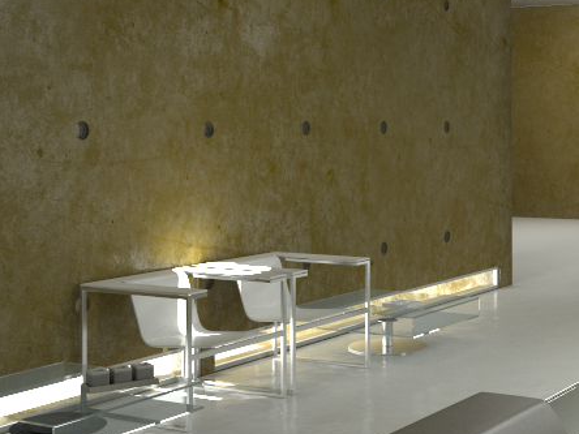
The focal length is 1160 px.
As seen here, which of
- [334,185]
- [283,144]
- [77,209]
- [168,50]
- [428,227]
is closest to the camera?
[77,209]

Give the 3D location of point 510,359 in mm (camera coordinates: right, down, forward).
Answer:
(1383, 894, 7237)

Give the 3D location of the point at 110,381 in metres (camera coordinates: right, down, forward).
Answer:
(-0.79, 0.73, 5.42)

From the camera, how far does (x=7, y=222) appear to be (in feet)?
18.9

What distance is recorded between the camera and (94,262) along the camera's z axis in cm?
625

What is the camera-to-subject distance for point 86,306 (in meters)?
6.25

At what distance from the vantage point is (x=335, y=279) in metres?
8.11

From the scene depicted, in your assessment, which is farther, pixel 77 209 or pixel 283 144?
pixel 283 144

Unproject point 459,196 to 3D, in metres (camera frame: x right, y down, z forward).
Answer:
(1.42, -0.17, 9.59)

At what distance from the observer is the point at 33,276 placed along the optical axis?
5919 millimetres

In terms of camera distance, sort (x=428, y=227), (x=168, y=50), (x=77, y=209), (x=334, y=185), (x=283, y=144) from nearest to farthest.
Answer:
(x=77, y=209)
(x=168, y=50)
(x=283, y=144)
(x=334, y=185)
(x=428, y=227)

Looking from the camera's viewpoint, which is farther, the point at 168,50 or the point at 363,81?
the point at 363,81

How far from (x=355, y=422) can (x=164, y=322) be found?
1.18 metres

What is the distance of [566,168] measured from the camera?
17339 mm

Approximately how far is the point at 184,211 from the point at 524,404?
11.2 feet

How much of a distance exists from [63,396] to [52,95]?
156 cm

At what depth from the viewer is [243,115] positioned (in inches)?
283

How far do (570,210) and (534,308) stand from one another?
28.1 ft

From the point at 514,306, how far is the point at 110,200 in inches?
161

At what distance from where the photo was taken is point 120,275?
21.0 feet

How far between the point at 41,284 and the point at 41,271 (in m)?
0.06

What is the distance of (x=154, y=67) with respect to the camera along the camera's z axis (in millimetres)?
6529

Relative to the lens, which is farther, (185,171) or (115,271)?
(185,171)
